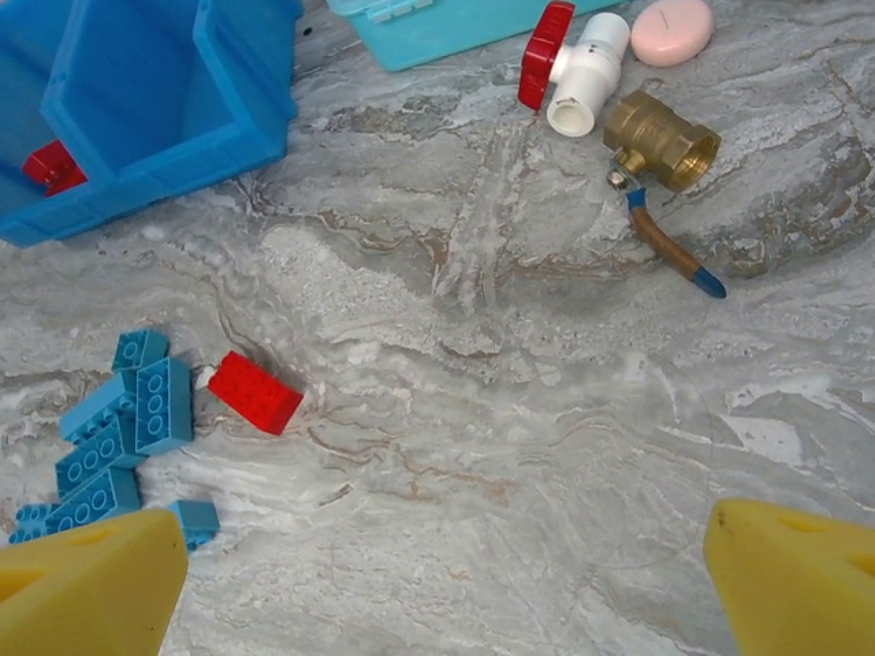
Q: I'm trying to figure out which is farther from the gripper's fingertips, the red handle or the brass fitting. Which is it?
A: the red handle
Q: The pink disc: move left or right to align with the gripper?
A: left
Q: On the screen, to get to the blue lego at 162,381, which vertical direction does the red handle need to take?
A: down
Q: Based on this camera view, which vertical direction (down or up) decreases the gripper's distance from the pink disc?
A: up
